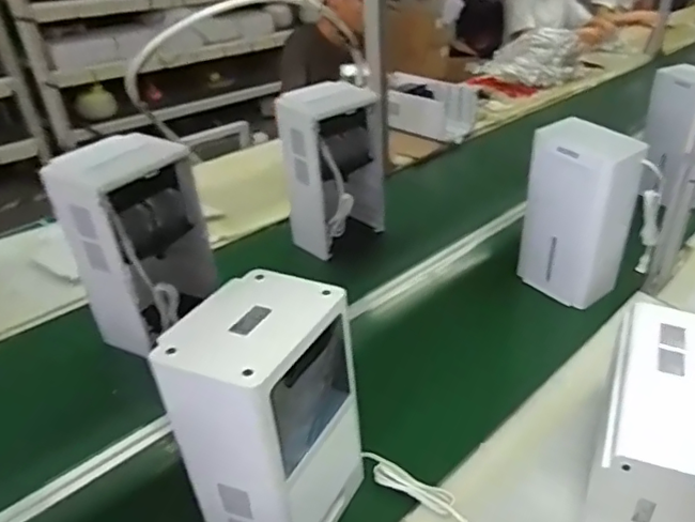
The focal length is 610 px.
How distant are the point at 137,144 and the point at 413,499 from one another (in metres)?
0.76

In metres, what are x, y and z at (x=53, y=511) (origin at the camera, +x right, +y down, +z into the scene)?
(-0.413, 0.368, 0.964)

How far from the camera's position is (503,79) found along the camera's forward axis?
8.465 ft

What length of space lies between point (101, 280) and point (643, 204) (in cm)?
105.7

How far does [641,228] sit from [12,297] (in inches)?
51.79

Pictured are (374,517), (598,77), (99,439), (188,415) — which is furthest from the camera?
(598,77)

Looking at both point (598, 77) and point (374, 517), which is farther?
point (598, 77)

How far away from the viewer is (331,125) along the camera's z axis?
136.5cm

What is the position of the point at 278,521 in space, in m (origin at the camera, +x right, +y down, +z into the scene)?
(-0.082, 0.322, 0.760)

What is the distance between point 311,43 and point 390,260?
3.564ft

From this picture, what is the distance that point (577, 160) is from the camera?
114.6 centimetres

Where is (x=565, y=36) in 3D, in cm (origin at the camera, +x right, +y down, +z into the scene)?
(94.6, -97.0, 259.6)

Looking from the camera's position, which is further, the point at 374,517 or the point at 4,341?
the point at 4,341

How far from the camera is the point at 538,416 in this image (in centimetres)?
98.8

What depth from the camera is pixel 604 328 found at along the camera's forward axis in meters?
1.17

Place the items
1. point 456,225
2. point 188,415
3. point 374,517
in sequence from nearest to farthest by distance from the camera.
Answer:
point 188,415, point 374,517, point 456,225

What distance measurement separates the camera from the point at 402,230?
5.418ft

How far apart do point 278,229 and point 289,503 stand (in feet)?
3.14

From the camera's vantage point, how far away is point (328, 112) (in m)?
1.33

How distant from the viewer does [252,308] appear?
2.457 ft

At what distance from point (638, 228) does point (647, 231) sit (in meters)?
0.02

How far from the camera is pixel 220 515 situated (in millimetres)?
787

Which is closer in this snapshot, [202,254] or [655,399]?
[655,399]
